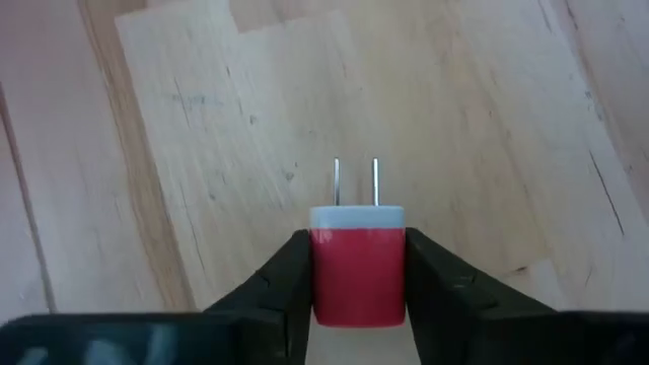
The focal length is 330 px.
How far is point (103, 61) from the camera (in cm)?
12.5
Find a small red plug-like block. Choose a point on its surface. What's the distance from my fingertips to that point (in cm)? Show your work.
Where the fingertips would meet: at (357, 242), depth ≈ 11.0 cm
Small red plug-like block: at (357, 274), depth ≈ 9.1 cm
Forward = object depth - fingertip depth = 9.1 - 11.0 = -1.9 cm
Right of the fingertips ≈ -0.2 cm
Down from the fingertips ≈ 0.5 cm
Total distance = √(forward² + right² + down²) = √((-1.9)² + (-0.2)² + 0.5²) = 2.0 cm
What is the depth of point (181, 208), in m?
0.120
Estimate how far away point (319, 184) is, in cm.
12.6
